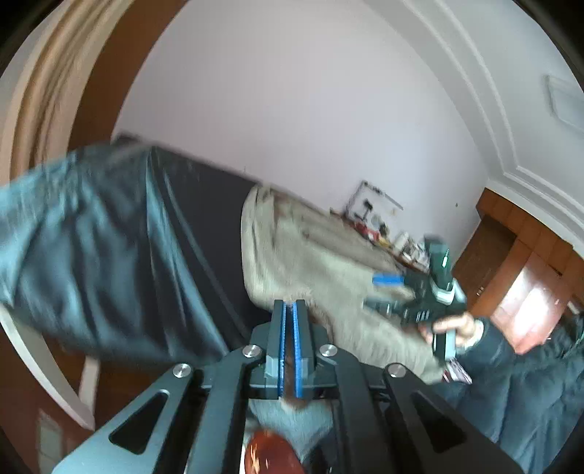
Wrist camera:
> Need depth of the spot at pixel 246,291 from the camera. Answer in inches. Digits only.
10.4
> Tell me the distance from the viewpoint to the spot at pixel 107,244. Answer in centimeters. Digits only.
18.4
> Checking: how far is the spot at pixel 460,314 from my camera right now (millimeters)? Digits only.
256
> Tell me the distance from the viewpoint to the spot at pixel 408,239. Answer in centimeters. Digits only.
257.5
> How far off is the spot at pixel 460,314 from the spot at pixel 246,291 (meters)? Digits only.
0.321
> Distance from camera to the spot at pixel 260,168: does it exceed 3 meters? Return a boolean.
False
